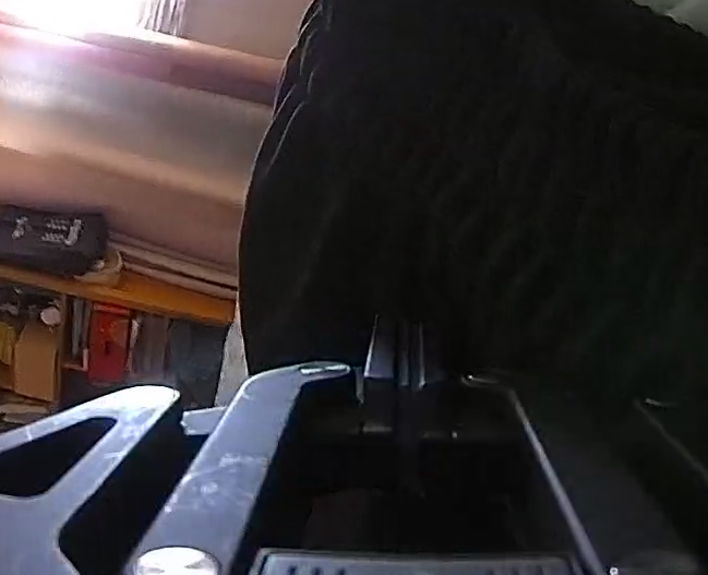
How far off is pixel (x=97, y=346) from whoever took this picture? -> Roughly 8.6 feet.
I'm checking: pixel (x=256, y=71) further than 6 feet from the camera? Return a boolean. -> True
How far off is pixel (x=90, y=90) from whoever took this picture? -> Close to 8.3 feet.
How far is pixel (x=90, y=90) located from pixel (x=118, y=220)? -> It's about 1.5 feet.
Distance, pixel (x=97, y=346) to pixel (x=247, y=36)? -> It's about 3.7 feet.
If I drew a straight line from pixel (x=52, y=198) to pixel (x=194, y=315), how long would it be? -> approx 2.1 feet
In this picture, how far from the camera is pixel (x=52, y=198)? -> Close to 8.7 feet.
